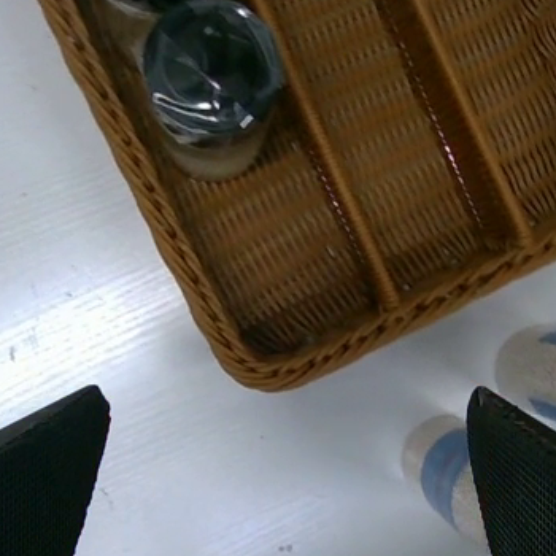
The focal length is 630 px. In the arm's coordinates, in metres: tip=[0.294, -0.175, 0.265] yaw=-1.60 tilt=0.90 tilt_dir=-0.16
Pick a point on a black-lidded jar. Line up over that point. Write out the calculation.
Black-lidded jar: pixel (210, 57)
Where the gripper would land: (240, 357)
Gap right in the picture ≈ -0.019 m
Gap up in the picture ≈ 0.134 m
Picture right, in the arm's axes = (cos(yaw), sin(yaw)) = (cos(-1.60), sin(-1.60)) = (-0.029, -1.000)
Picture up, in the arm's axes = (-sin(yaw), cos(yaw)) = (1.000, -0.029)
Move = gap right × picture right + gap up × picture up = -0.019 × (-0.029, -1.000) + 0.134 × (1.000, -0.029) = (0.135, 0.015) m
New position = tip + move = (0.294, -0.175) + (0.135, 0.015) = (0.429, -0.160) m
Distance to move = √(0.135² + 0.015²) = 0.136 m
Lined up to begin with (within 0.02 m)? 0.136 ≥ 0.02, so no
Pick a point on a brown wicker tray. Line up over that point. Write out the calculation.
Brown wicker tray: pixel (451, 145)
Where the gripper would land: (240, 357)
Gap right in the picture ≈ 0.132 m
Gap up in the picture ≈ 0.133 m
Picture right, in the arm's axes = (cos(yaw), sin(yaw)) = (cos(-1.60), sin(-1.60)) = (-0.029, -1.000)
Picture up, in the arm's axes = (-sin(yaw), cos(yaw)) = (1.000, -0.029)
Move = gap right × picture right + gap up × picture up = 0.132 × (-0.029, -1.000) + 0.133 × (1.000, -0.029) = (0.129, -0.136) m
New position = tip + move = (0.294, -0.175) + (0.129, -0.136) = (0.423, -0.311) m
Distance to move = √(0.129² + (-0.136)²) = 0.187 m
Lined up to begin with (within 0.02 m)? 0.187 ≥ 0.02, so no
